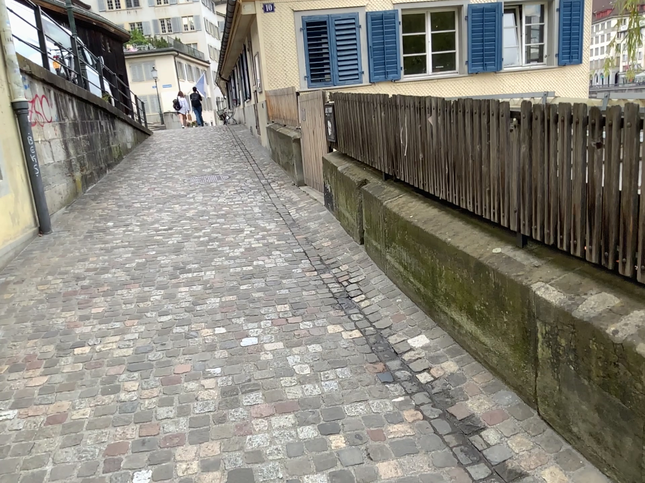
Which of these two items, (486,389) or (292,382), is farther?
(292,382)

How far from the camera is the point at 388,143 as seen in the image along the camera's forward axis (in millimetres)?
3896

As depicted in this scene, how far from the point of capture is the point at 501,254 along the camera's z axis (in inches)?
97.3

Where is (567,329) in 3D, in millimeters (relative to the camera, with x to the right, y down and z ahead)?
(904, 318, 1932)

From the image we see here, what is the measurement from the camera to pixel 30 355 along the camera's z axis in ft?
9.99

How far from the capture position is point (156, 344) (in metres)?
3.14

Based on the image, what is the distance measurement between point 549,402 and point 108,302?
295 cm

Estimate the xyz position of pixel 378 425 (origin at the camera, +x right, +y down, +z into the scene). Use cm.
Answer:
(26, 80, 232)

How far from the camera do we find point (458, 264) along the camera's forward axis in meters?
2.70

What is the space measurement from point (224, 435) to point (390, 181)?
8.06 feet

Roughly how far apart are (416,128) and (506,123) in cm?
103

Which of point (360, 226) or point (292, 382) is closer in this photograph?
point (292, 382)

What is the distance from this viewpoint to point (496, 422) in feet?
7.38

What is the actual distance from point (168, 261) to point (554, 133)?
341 cm

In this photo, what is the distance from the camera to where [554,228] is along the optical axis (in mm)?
2154

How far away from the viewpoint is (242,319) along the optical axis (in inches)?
134

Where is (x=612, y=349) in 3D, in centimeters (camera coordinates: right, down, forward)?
(96, 35, 174)

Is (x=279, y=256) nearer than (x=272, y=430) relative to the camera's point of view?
No

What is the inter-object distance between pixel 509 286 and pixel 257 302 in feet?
6.10

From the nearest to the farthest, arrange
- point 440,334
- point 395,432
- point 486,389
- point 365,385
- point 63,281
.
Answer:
point 395,432
point 486,389
point 365,385
point 440,334
point 63,281

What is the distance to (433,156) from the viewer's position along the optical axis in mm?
3191

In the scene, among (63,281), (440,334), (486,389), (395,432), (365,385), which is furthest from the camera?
(63,281)

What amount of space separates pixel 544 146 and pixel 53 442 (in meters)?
2.39
